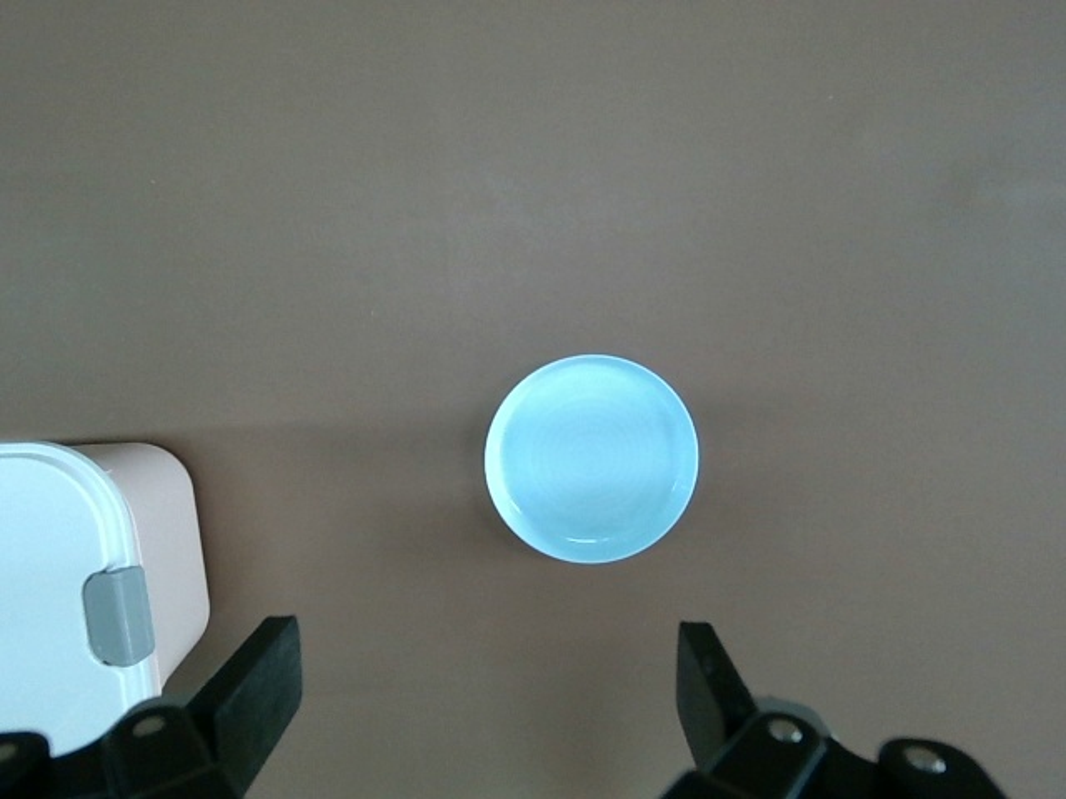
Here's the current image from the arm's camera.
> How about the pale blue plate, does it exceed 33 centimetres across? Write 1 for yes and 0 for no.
0
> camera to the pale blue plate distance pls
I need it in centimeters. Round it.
Seen from the camera, the pale blue plate lies at a depth of 57 centimetres.
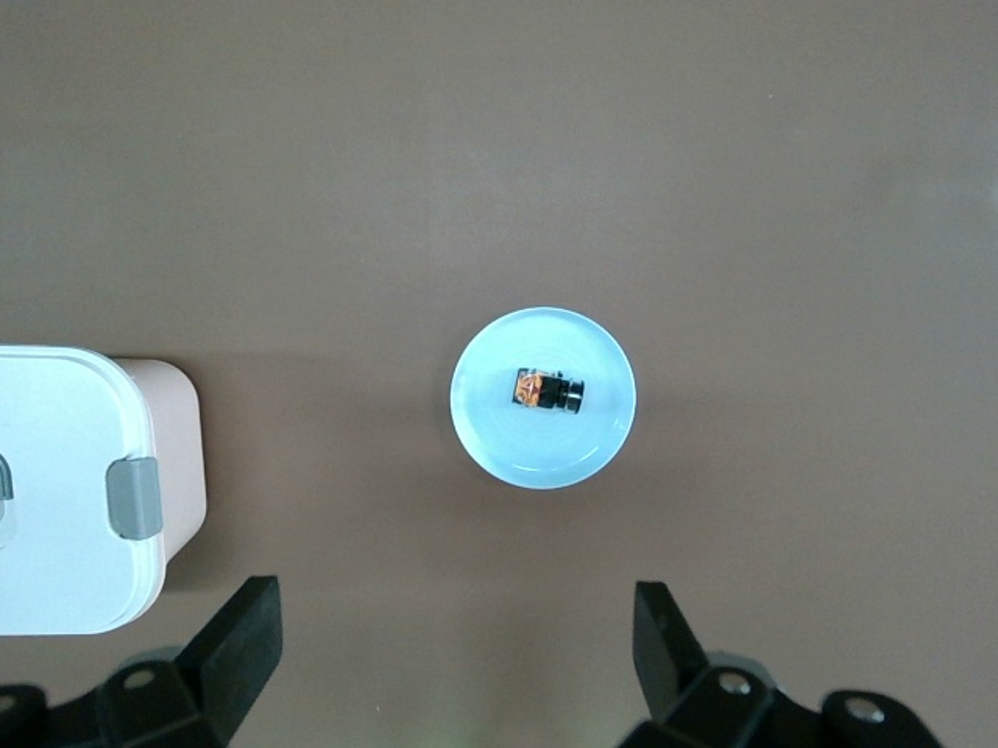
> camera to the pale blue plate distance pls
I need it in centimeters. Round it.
Seen from the camera, the pale blue plate lies at a depth of 63 centimetres.
